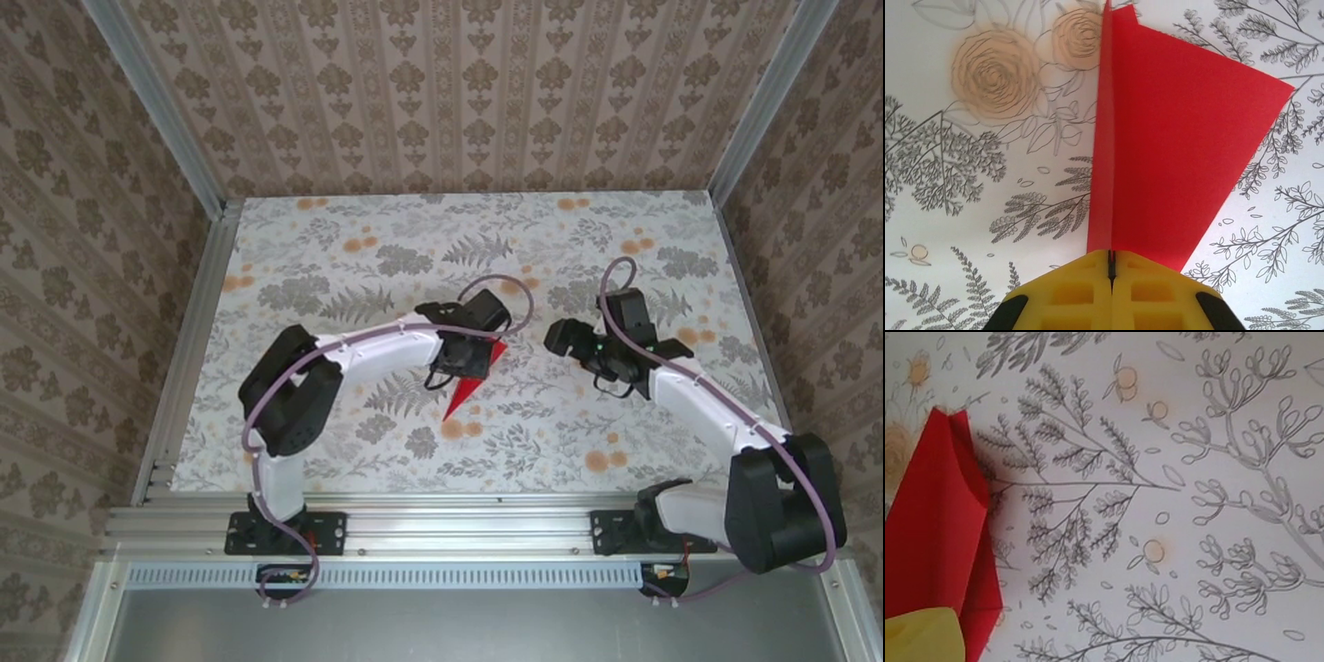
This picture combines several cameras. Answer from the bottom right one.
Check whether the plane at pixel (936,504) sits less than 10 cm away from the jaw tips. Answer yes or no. No.
